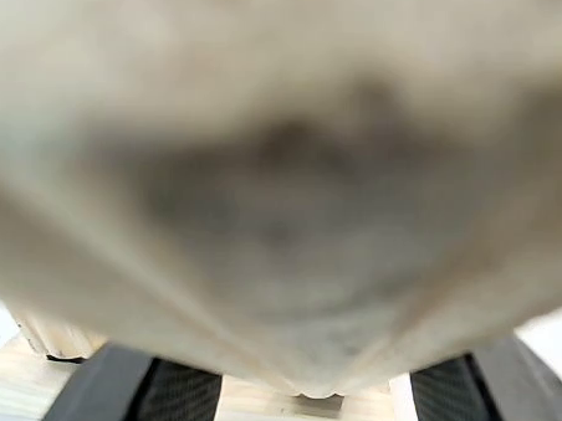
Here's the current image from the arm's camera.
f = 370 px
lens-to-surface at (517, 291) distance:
0.053 metres
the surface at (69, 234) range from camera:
0.060 metres
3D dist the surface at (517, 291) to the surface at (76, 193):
0.067 metres
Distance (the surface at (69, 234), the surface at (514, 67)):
0.066 metres
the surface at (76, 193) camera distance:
0.058 metres
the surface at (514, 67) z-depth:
0.047 metres
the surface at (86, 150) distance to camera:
0.057 metres
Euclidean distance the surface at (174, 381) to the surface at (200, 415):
0.015 metres
